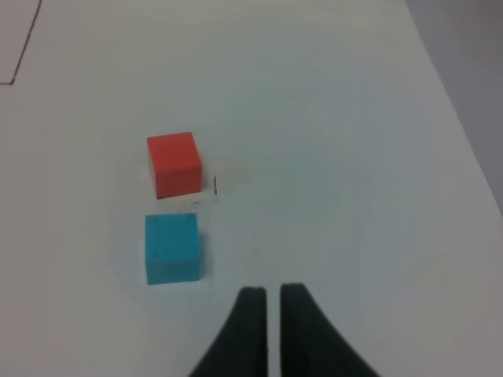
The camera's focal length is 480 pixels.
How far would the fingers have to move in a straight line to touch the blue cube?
252 mm
